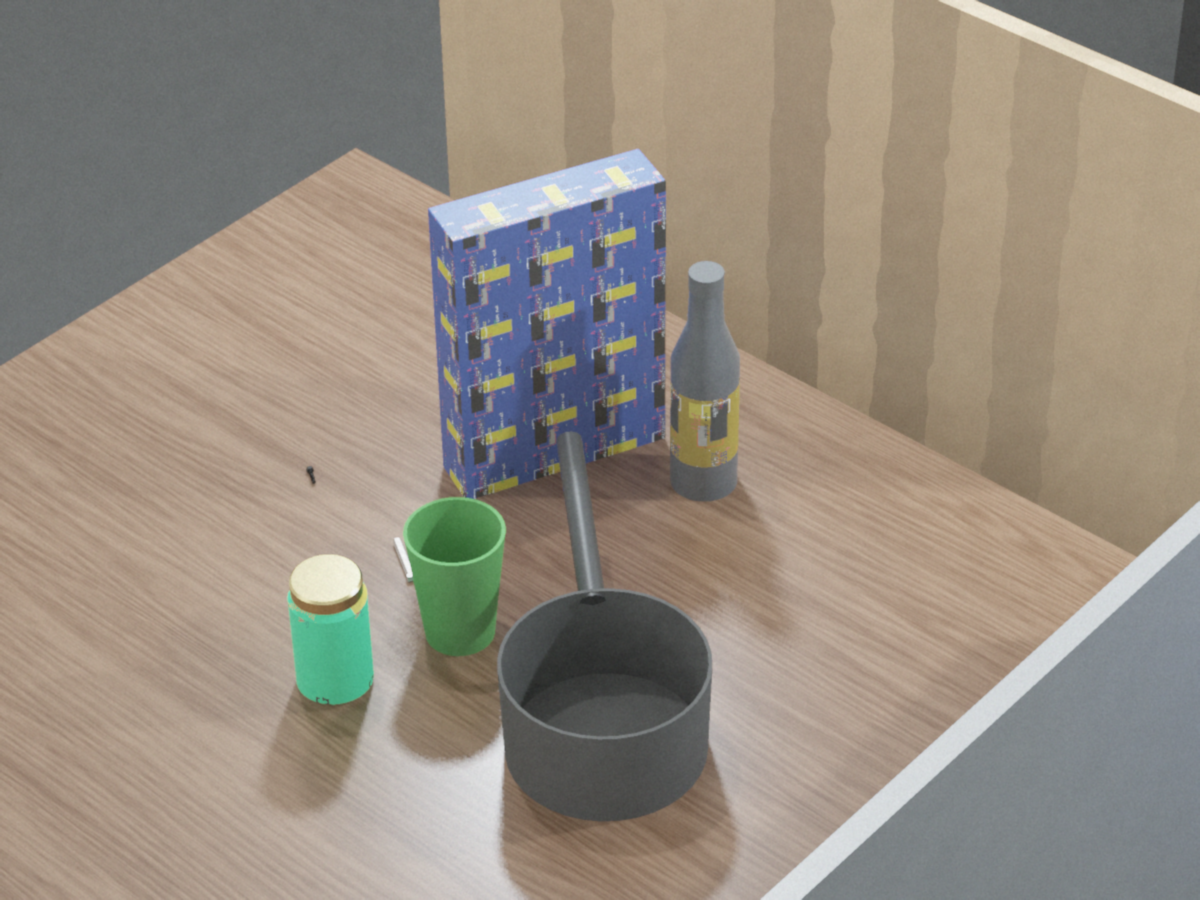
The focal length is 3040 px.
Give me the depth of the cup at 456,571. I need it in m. It's roughly 2.46 m from the lens.
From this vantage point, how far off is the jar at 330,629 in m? 2.43 m.
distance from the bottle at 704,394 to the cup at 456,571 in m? Close to 0.29 m.
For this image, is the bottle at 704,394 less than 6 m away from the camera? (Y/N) Y.
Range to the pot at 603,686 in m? Estimated at 2.50 m.
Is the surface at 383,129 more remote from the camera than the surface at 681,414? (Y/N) Y.
